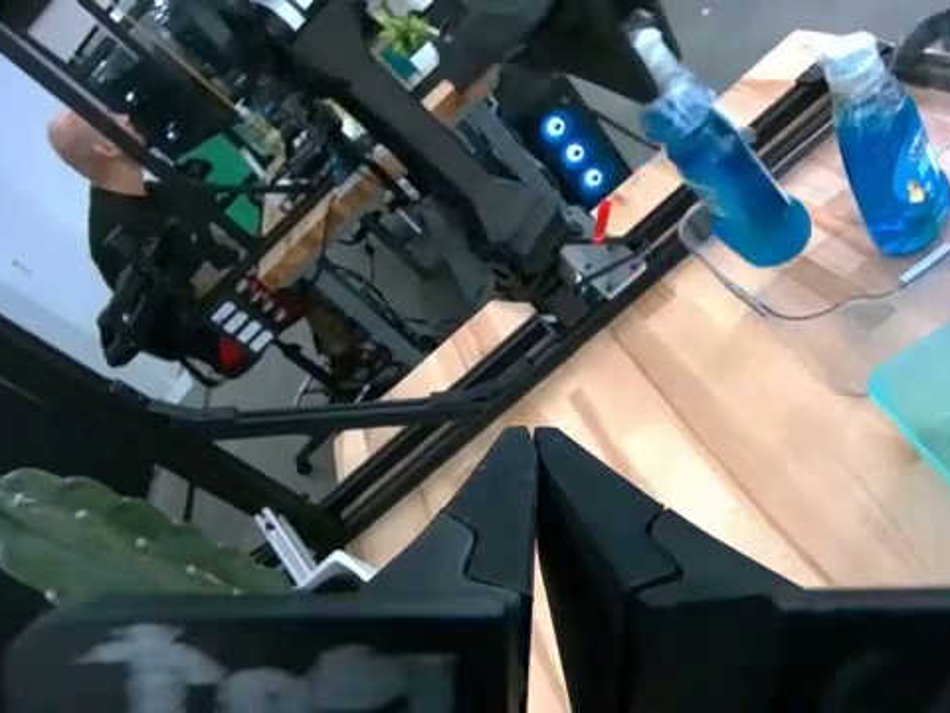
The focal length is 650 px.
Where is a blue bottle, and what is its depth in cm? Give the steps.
Pixel: (897, 181)
Opposite edges: (843, 158), (922, 127)
Size in the image = sqrt((922 - 843)^2 + (158 - 127)^2) = 85 px
True size: about 5.3 cm
Distance = focal length * true size / size in the image = 650 * 5.3 / 85 = 40.5 cm
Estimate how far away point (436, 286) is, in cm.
271.1
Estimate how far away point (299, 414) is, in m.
0.622
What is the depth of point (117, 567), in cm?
34.5
